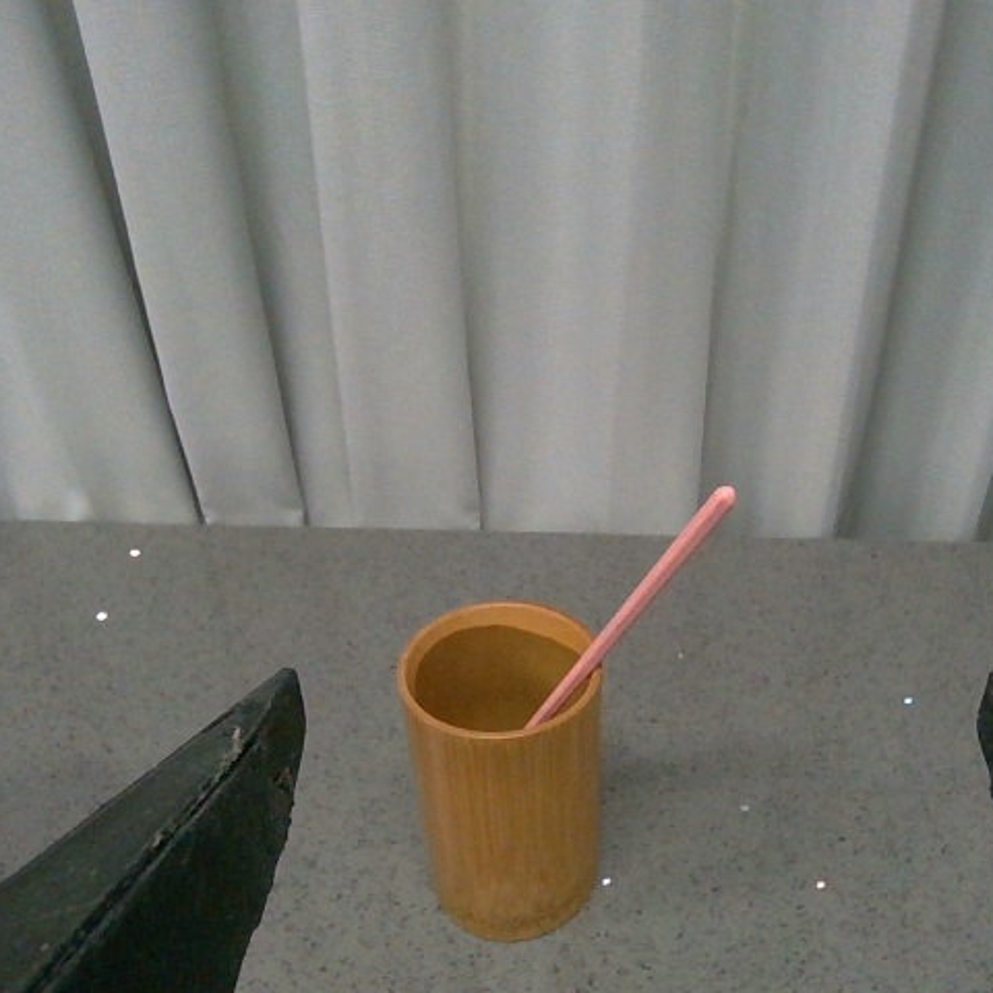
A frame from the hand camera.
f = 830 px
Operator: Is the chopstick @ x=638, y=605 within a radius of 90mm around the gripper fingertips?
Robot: no
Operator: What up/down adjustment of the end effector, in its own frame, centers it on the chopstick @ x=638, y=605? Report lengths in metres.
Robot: down by 0.112m
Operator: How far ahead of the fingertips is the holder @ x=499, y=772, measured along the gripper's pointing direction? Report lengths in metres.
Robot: 0.136m
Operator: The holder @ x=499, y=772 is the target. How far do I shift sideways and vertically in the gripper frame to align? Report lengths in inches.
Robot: left by 1.2in, then down by 6.5in
